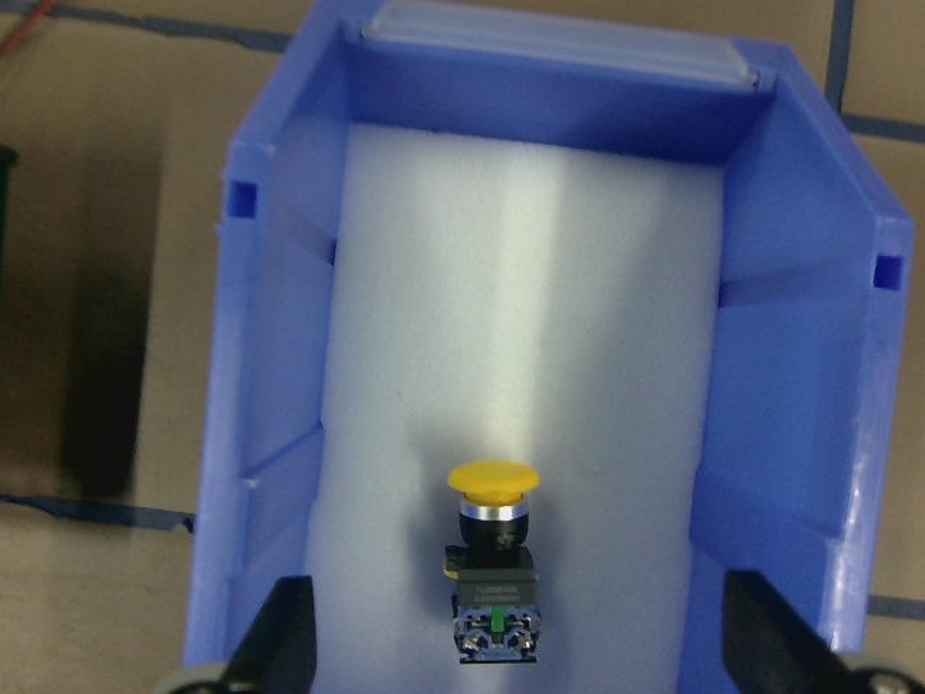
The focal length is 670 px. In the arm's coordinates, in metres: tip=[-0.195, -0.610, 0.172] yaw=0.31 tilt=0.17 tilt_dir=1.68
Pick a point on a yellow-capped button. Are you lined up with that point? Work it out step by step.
Yellow-capped button: at (489, 483)
Going straight down, the gripper lands at: (486, 501)
Offset right in the picture: about 0.001 m
Offset up in the picture: about 0.007 m
Picture right, in the arm's axes = (cos(yaw), sin(yaw)) = (cos(0.31), sin(0.31)) = (0.952, 0.305)
Picture up, in the arm's axes = (-sin(yaw), cos(yaw)) = (-0.305, 0.952)
Move = offset right * picture right + offset up * picture up = 0.001 * (0.952, 0.305) + 0.007 * (-0.305, 0.952) = (-0.001, 0.007) m
New position = tip + move = (-0.195, -0.610) + (-0.001, 0.007) = (-0.196, -0.603) m
Length of the move = sqrt((-0.001)^2 + 0.007^2) = 0.007 m
Lined up (within 0.02 m)? 0.007 < 0.02, so yes
